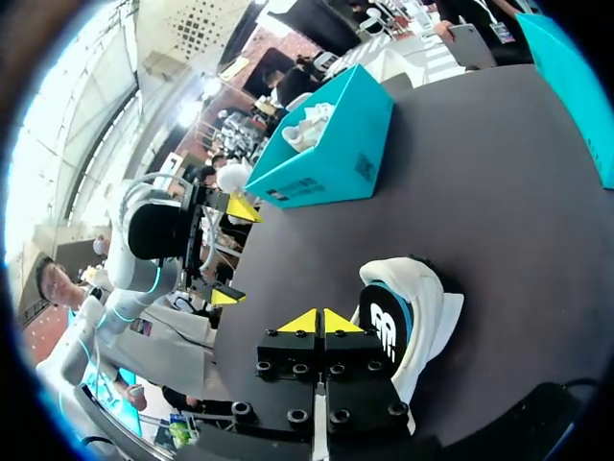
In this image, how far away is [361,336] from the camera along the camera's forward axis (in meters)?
0.081

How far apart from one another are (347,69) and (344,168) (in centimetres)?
29.4

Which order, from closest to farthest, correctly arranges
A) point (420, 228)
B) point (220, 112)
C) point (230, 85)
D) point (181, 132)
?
point (420, 228), point (220, 112), point (230, 85), point (181, 132)

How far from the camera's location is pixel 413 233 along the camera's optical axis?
0.860 ft

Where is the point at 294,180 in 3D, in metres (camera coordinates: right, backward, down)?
(-0.054, -0.393, -0.113)

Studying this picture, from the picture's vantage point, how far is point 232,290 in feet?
0.698

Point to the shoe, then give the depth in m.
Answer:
(408,322), 0.137 m

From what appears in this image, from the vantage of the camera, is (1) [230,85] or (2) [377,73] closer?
(2) [377,73]

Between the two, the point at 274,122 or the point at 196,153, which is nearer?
the point at 274,122

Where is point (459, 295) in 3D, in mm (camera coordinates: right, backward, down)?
(148, -173, 63)

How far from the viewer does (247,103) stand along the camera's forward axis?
4.709m

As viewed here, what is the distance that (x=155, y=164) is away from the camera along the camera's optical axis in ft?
14.880

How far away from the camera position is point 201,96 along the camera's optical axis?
414.3cm

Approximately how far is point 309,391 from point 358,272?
0.866 feet

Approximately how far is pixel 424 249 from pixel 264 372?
24.1 cm

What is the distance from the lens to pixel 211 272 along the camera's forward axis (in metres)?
2.237

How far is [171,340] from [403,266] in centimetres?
91.7

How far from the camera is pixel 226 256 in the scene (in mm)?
2411
